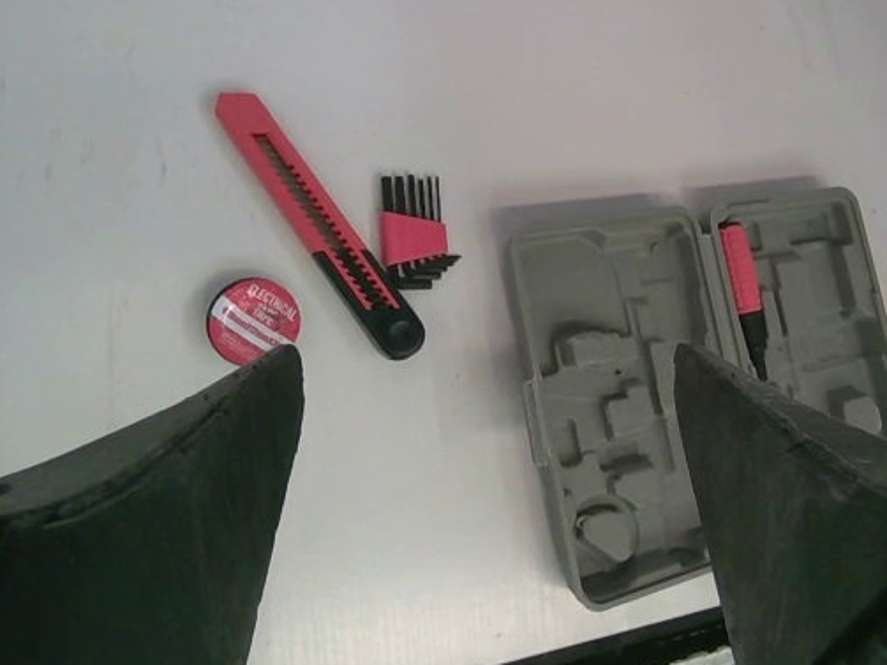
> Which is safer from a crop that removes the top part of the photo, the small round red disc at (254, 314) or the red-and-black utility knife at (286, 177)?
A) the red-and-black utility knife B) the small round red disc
B
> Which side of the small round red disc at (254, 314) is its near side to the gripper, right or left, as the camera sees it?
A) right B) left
A
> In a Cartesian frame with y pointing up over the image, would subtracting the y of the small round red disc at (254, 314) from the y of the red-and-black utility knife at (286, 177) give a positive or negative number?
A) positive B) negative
A
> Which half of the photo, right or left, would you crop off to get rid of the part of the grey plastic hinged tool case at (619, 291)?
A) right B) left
A
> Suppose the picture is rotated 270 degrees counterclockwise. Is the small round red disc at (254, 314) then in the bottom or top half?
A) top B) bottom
A
